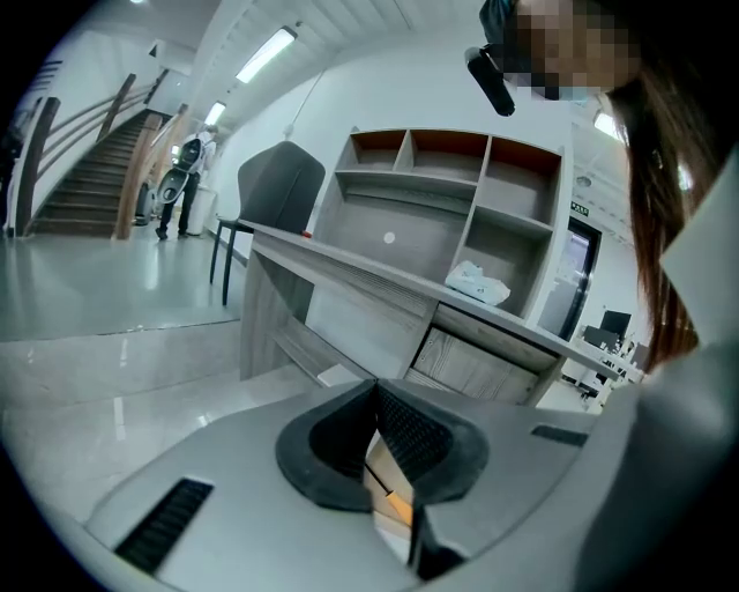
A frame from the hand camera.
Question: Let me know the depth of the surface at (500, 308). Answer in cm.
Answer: Approx. 51.5 centimeters

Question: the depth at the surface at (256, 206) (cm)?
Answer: Approx. 60.9 centimeters

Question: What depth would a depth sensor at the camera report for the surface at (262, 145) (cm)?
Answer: Approx. 138.5 centimeters

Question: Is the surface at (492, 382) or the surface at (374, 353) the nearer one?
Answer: The surface at (492, 382)

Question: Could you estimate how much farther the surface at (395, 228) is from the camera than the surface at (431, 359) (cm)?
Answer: Approx. 42.9 centimeters

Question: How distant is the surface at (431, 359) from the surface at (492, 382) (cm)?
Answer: Approx. 10.7 centimeters

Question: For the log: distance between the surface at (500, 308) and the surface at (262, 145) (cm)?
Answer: Approx. 250.7 centimeters

